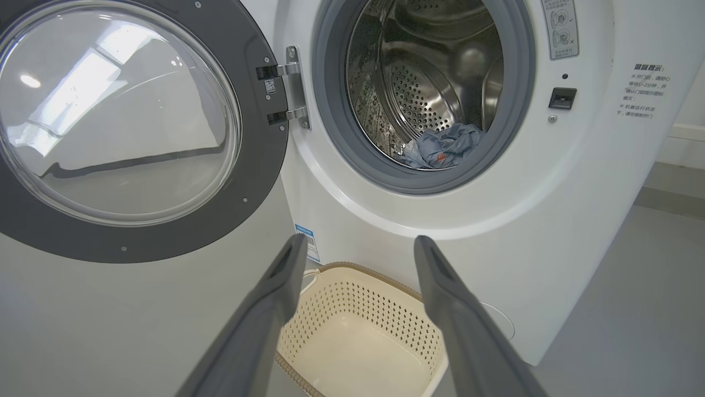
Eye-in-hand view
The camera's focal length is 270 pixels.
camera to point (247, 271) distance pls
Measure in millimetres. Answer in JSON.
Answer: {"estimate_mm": 728}
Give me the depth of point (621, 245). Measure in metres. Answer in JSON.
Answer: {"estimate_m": 0.707}
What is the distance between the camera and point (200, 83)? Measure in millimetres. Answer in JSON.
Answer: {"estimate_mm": 370}
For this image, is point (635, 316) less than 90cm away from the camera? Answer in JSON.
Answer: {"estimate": true}
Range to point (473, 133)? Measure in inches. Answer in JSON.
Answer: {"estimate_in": 19.2}
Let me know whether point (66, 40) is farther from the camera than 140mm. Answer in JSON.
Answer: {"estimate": true}
